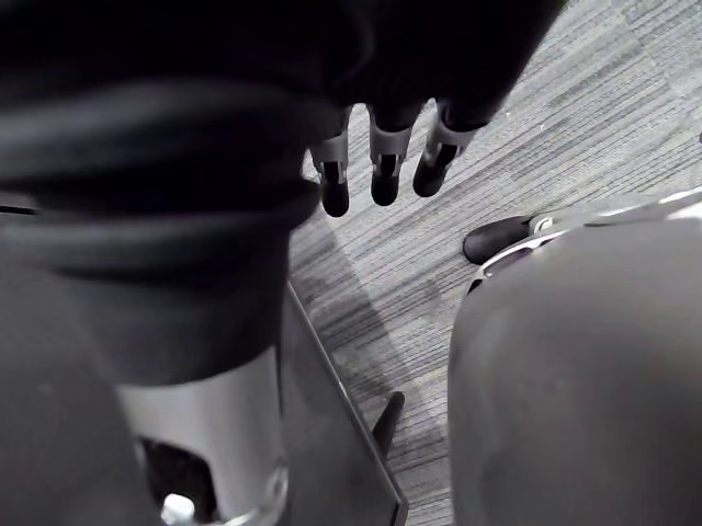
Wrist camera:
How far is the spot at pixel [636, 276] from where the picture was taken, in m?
Close to 0.097 metres.

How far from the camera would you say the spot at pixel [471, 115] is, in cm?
9.6 centimetres.

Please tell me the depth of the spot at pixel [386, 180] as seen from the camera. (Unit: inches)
About 6.3 inches from the camera.

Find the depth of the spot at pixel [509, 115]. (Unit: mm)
584 millimetres or so.

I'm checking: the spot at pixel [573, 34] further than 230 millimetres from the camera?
Yep.

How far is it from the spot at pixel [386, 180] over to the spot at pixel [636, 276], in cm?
Approximately 10.1 centimetres.

